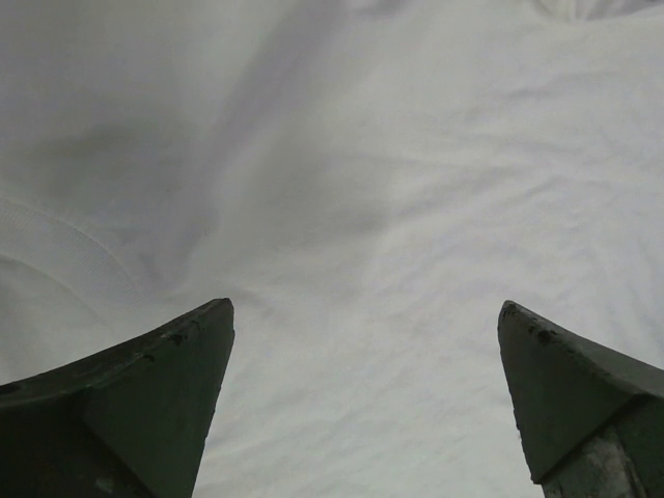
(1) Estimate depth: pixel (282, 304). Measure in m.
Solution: ~0.194 m.
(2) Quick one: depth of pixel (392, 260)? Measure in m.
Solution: ~0.208 m.
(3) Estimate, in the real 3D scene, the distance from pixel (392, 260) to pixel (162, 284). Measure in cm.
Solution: ~9.9 cm.
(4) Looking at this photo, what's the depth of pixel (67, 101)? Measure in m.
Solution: ~0.150 m.
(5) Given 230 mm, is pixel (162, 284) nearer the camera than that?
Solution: Yes.
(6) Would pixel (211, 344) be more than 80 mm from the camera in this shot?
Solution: Yes.
